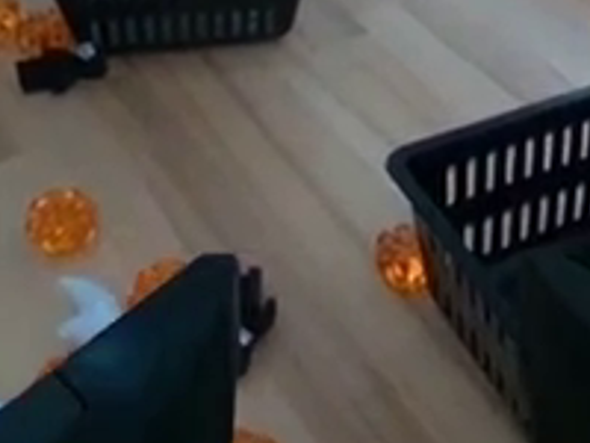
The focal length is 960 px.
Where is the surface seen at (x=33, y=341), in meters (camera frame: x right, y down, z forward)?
(-0.078, 0.035, 0.291)

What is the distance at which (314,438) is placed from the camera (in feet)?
0.88

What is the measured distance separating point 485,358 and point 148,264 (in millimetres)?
110

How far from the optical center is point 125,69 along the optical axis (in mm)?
381

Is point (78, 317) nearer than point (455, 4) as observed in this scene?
Yes

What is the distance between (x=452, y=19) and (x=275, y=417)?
0.673ft

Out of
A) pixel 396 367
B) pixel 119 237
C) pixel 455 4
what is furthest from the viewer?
pixel 455 4

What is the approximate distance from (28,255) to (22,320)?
0.087 ft

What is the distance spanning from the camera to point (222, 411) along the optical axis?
0.312 ft

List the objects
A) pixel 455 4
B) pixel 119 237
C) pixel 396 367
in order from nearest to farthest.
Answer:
pixel 396 367 → pixel 119 237 → pixel 455 4

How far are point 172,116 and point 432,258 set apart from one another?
129 mm

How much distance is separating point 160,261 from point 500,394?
0.11 m

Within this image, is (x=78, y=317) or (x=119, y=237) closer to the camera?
(x=78, y=317)

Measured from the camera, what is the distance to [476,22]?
1.322 ft

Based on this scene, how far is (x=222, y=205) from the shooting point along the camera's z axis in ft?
1.08

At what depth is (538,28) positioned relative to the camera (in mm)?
400

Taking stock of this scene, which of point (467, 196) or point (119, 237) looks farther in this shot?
point (119, 237)

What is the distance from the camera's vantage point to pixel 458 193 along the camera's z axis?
287 millimetres

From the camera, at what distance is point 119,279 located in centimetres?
30.8

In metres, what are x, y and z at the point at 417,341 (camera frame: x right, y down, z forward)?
(0.037, 0.035, 0.292)

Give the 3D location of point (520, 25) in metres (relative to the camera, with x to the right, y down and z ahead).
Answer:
(0.096, -0.084, 0.401)

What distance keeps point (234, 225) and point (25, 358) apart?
8.0 cm

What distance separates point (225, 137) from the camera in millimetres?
353
